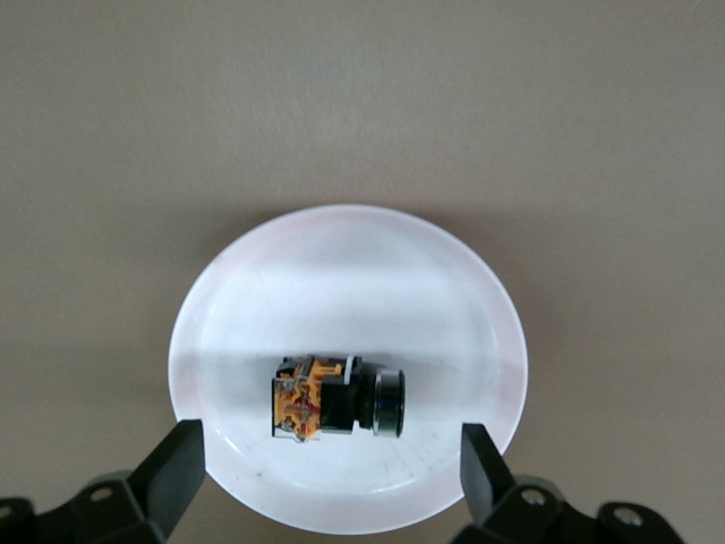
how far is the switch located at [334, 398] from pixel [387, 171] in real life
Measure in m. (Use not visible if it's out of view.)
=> Approx. 0.115m
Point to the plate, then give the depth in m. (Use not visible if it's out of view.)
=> [340, 272], 0.228m
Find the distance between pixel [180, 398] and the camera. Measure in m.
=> Approx. 0.226m
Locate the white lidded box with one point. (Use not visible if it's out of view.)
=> not visible
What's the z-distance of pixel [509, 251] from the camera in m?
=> Approx. 0.230m
